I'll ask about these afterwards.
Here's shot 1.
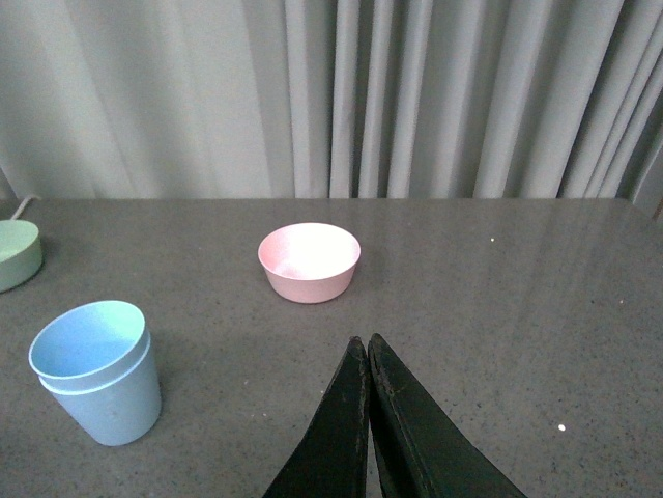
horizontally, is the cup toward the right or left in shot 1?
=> left
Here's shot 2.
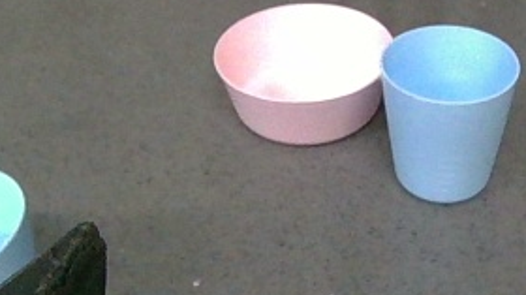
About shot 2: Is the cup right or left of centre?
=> right
